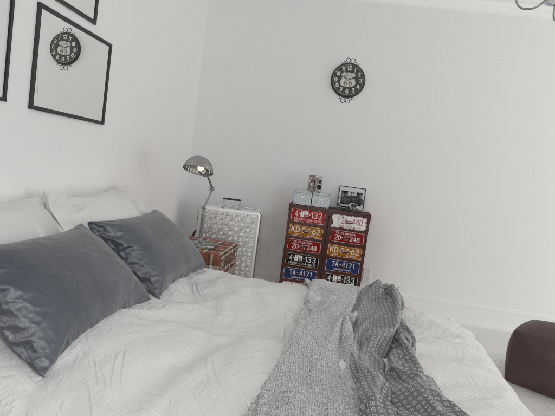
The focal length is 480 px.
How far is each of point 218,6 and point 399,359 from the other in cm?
395

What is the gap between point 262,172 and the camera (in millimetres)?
4739

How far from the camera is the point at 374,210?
15.2 feet

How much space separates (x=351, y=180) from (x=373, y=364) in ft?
9.78

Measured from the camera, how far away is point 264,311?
2.36 meters

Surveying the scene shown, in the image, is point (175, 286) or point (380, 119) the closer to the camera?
point (175, 286)

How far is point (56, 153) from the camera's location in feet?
8.23

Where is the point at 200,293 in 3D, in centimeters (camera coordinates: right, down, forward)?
(-40, 45, 250)

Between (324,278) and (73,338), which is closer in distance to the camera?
(73,338)

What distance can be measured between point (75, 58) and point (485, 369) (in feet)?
8.19

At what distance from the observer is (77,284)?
65.6 inches

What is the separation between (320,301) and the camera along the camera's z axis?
258cm

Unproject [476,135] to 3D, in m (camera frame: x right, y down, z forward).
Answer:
(1.86, -0.67, 4.48)

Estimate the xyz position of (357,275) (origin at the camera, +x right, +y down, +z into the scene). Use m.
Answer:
(0.74, 0.62, 4.41)

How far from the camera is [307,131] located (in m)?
4.66

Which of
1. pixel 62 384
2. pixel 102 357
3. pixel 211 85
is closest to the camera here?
pixel 62 384

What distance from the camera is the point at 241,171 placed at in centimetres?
476

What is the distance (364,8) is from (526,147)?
1.98 meters

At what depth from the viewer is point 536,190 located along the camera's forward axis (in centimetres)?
445

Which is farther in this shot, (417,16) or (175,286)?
(417,16)

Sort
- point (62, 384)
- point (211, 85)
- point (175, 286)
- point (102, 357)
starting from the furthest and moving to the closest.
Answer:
point (211, 85) → point (175, 286) → point (102, 357) → point (62, 384)

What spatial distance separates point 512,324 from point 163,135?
11.9 ft

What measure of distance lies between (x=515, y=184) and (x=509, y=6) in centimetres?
161
